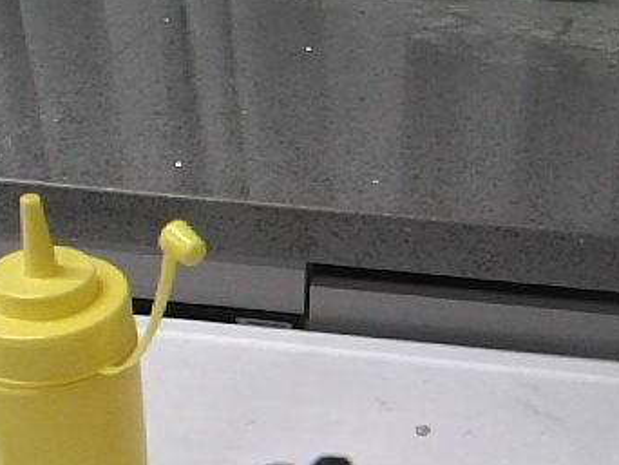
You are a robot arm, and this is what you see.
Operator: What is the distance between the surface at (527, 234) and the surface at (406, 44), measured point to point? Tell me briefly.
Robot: About 40.4 cm apart.
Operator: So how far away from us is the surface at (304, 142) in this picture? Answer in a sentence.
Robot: I'd estimate 65.7 cm.
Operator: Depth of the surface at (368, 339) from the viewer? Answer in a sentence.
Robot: Its depth is about 59.6 cm.
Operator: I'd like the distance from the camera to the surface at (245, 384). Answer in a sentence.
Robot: It's roughly 54.9 cm from the lens.
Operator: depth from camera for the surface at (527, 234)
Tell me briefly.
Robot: Depth: 54.0 cm.
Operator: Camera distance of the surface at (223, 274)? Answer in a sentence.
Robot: The depth is 60.5 cm.
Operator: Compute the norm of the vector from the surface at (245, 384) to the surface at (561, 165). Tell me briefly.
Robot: roughly 26.9 cm
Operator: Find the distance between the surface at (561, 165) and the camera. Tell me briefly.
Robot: Roughly 62.7 cm from the viewpoint.
